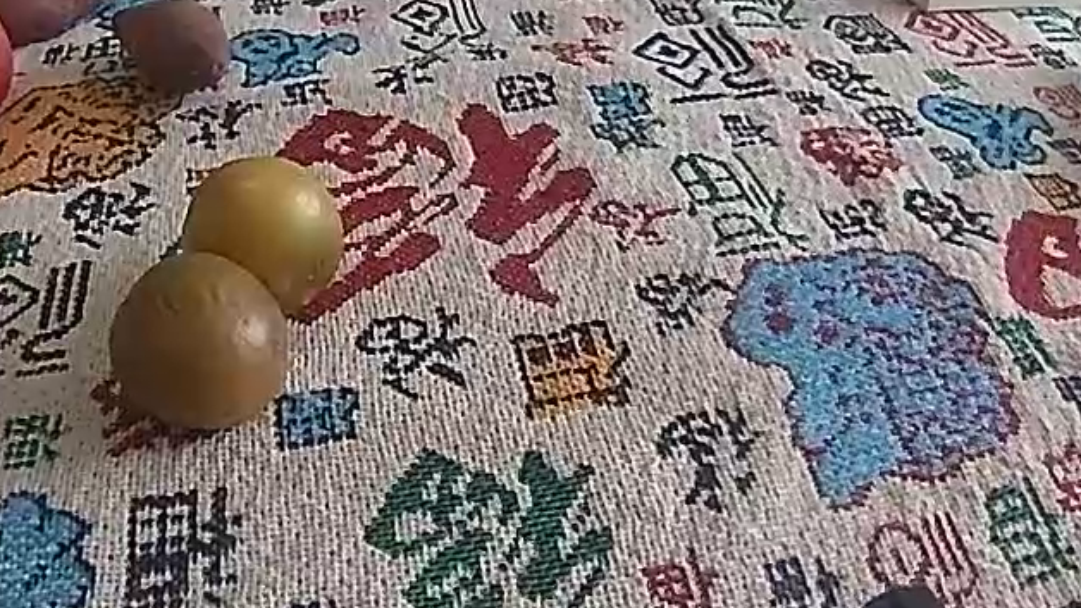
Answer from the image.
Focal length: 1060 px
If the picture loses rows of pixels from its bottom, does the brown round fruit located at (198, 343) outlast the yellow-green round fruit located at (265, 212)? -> no
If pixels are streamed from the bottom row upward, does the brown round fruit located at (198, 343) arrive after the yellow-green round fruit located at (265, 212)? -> no
